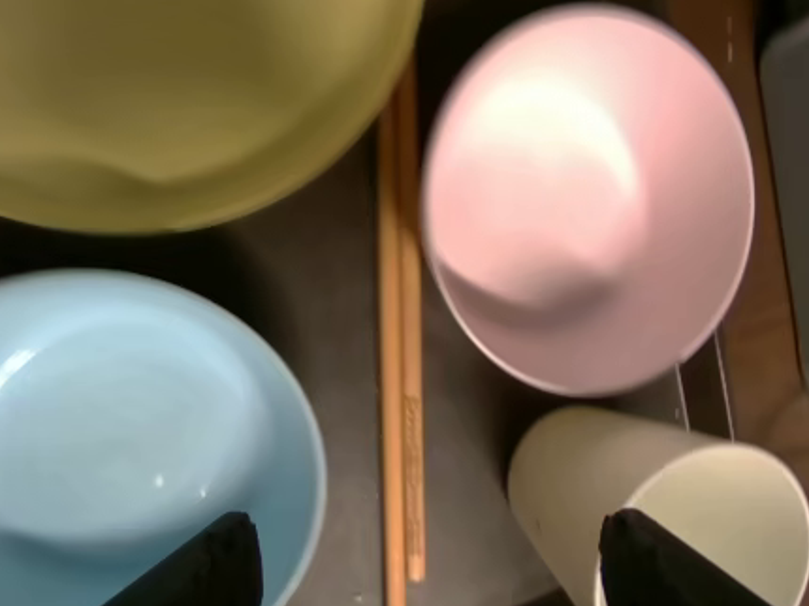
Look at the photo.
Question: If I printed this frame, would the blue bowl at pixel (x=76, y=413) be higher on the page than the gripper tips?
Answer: Yes.

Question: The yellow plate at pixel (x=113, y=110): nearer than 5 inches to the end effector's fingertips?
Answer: no

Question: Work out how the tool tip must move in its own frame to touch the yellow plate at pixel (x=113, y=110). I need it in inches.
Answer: It's 3.8 inches to the left, 1.9 inches up and 5.1 inches forward in the gripper's frame.

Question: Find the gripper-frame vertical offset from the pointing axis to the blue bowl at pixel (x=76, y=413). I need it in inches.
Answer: In the gripper frame, the vertical correction needed to align with the blue bowl at pixel (x=76, y=413) is 1.5 inches down.

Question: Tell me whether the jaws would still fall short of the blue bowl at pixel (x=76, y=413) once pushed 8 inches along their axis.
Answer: no

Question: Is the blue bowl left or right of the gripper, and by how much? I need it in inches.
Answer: Should be 4.4 inches to the left.

